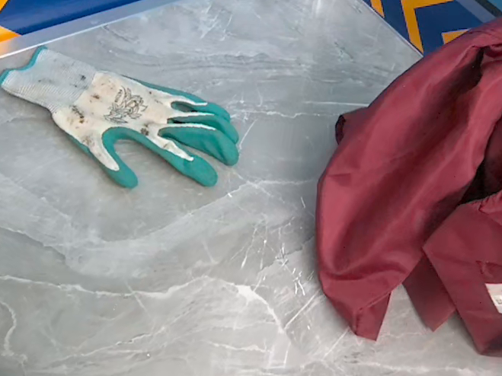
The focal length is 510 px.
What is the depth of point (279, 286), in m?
0.443
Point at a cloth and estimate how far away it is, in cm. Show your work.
Pixel: (481, 202)
Opposite edges: (485, 353), (494, 21)
Size in pixels = √((494 - 485)² + (353 - 21)²) = 332 px
Actual size ≈ 25.5 cm
Depth = focal length · actual size / size in pixels = 510 · 25.5 / 332 = 39.2 cm
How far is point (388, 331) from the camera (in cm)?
44.2
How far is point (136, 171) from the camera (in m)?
0.473
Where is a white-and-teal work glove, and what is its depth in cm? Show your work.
Pixel: (105, 107)
Opposite edges: (7, 92), (233, 164)
Size in pixels = √((233 - 7)² + (164 - 92)²) = 237 px
Actual size ≈ 21.7 cm
Depth = focal length · actual size / size in pixels = 510 · 21.7 / 237 = 46.7 cm
